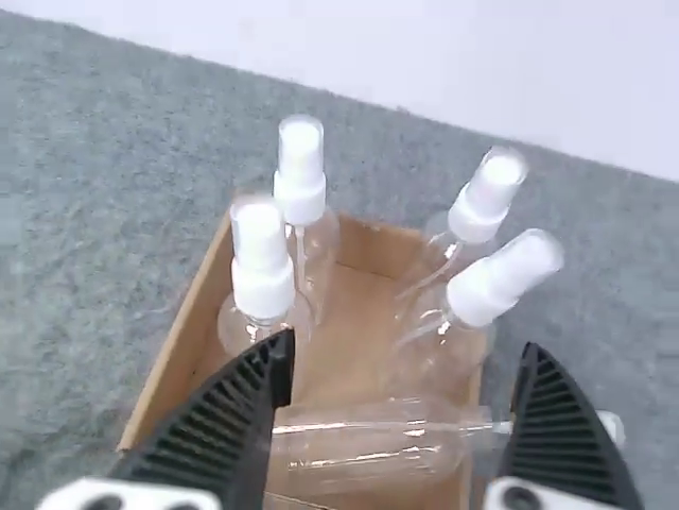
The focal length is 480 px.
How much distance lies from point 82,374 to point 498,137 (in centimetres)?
36.2

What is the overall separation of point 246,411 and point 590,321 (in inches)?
11.40

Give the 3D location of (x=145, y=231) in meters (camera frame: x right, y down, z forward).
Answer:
(-0.135, -0.016, 0.318)

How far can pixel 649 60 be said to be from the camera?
0.341 metres

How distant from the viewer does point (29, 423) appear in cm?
24.9

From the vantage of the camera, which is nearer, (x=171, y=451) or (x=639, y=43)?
(x=171, y=451)

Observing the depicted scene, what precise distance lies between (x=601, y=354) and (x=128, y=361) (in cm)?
28.9

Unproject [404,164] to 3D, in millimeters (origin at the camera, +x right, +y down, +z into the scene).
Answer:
(47, -77, 399)

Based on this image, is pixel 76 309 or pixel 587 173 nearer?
pixel 76 309

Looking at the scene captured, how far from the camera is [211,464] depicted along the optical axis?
8.6 cm

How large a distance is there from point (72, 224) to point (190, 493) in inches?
11.45

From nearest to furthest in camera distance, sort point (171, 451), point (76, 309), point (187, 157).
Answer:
point (171, 451) < point (76, 309) < point (187, 157)

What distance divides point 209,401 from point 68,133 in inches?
13.42

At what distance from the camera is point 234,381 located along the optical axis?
10.8cm

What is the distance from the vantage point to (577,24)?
0.336m

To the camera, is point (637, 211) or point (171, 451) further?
point (637, 211)

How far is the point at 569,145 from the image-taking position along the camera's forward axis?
41.8 centimetres

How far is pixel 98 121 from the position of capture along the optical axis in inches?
14.67

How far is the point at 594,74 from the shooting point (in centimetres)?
36.1

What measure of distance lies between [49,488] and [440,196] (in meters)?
0.310

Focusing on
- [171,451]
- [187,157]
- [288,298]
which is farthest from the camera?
[187,157]

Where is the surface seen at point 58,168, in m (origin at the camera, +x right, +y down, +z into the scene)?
(-0.205, -0.062, 0.339)

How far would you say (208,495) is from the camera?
0.076m
